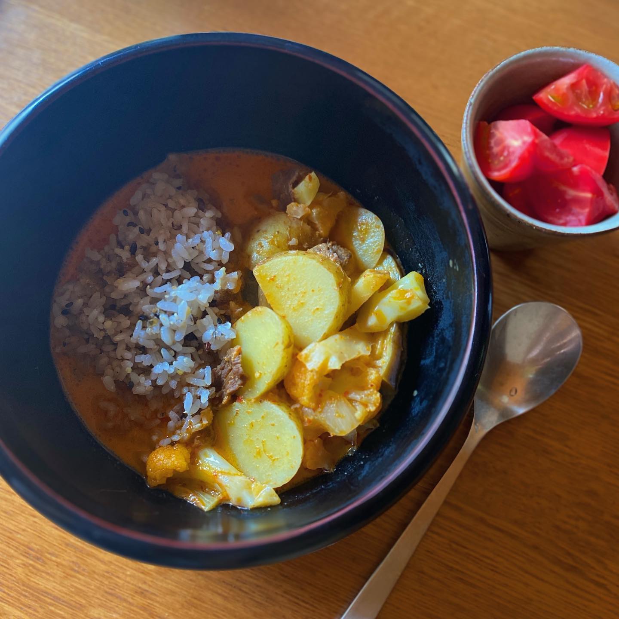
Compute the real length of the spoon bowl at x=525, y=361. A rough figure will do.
roughly 3 inches
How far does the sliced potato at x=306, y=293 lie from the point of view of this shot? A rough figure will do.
roughly 15 inches
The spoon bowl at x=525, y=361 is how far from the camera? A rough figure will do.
roughly 16 inches
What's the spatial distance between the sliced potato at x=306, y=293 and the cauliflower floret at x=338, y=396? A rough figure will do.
roughly 2 inches
